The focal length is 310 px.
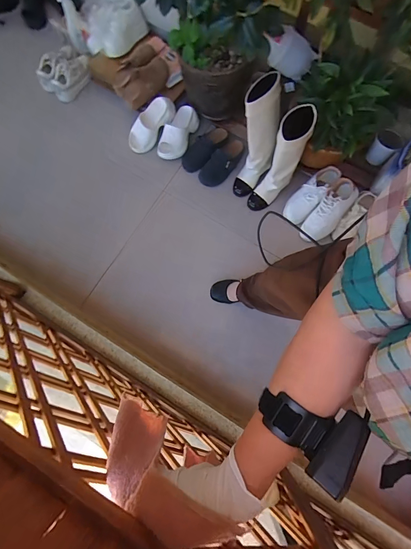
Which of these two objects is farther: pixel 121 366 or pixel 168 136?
pixel 168 136

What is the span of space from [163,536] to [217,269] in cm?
107.7

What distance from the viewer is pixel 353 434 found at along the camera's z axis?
274mm

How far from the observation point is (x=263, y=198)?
1296 millimetres

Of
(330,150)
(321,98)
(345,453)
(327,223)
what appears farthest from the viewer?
(327,223)

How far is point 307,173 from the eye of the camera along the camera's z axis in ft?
4.193

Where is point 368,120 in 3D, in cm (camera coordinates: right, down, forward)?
(52.0, -49.2, 98.6)

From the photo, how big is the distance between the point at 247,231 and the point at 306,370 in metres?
1.037

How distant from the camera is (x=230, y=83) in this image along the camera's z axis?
1.157 metres

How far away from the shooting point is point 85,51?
4.641 ft

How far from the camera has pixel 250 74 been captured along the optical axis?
115.7 cm

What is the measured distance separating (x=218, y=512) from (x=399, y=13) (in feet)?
3.487

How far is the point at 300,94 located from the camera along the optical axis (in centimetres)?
103.9

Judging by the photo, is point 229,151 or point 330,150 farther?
point 229,151

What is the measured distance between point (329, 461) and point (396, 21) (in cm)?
99.8

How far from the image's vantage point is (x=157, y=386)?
3.220 ft

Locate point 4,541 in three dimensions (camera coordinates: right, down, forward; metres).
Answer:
(-0.136, 0.180, 0.209)

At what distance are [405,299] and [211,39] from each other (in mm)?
904

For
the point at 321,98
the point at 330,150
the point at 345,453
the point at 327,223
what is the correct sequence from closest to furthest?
the point at 345,453
the point at 321,98
the point at 330,150
the point at 327,223

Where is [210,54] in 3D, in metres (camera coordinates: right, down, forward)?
(0.018, -0.779, 1.095)

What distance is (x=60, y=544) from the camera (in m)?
0.230

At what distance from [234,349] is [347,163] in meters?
0.896

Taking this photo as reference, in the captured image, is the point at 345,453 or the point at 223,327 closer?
the point at 345,453
